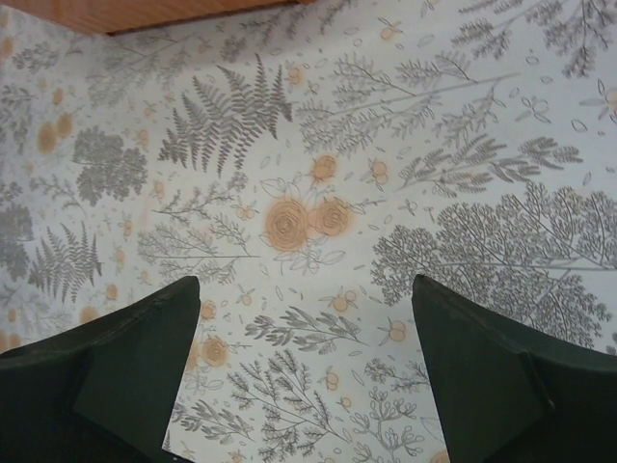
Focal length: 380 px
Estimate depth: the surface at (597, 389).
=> 53 mm.
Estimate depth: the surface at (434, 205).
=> 259 mm.
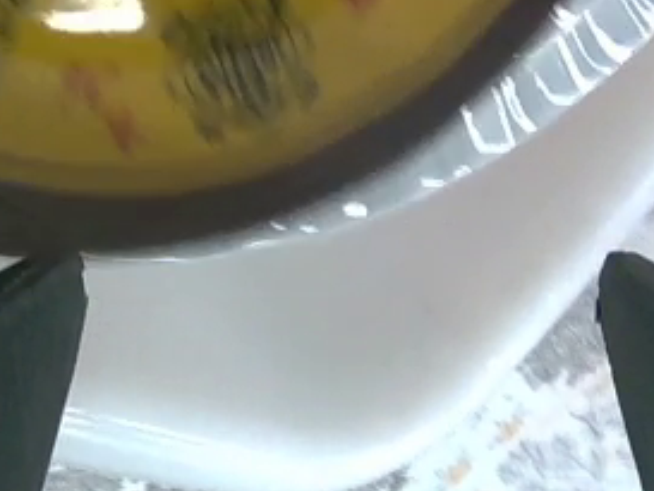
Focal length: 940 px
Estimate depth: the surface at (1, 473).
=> 119 mm.
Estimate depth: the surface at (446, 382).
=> 209 mm.
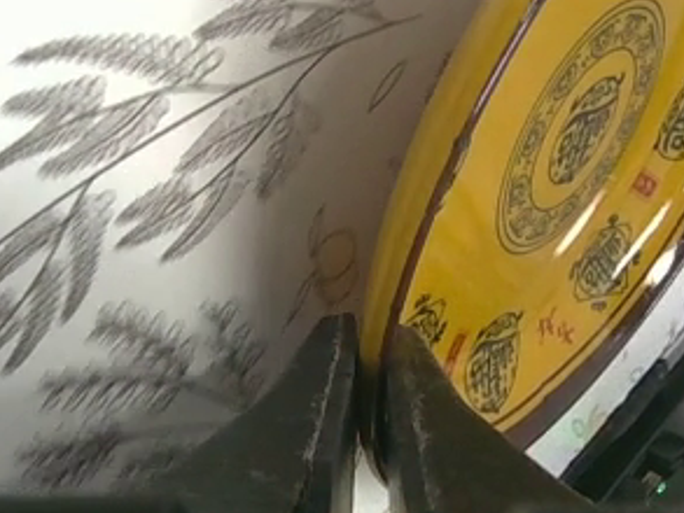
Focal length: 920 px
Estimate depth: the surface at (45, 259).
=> 115 mm.
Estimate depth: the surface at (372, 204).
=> 158 mm.
